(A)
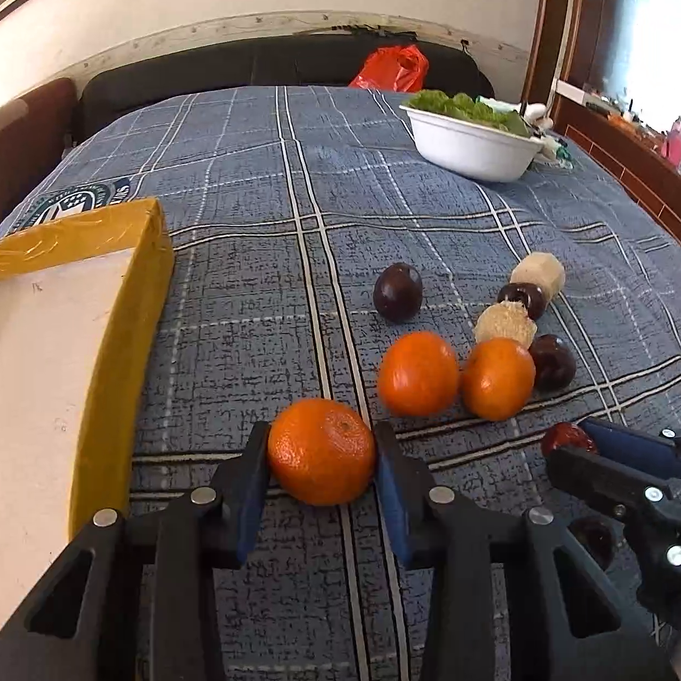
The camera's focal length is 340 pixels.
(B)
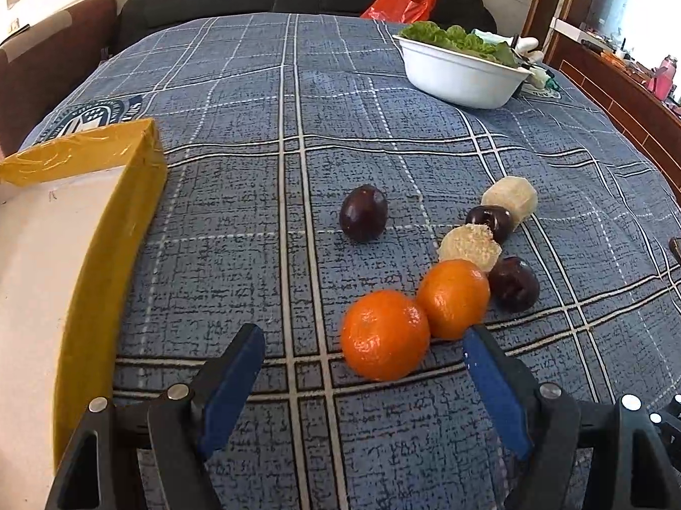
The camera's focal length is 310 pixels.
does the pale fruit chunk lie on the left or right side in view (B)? right
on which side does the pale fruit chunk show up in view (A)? right
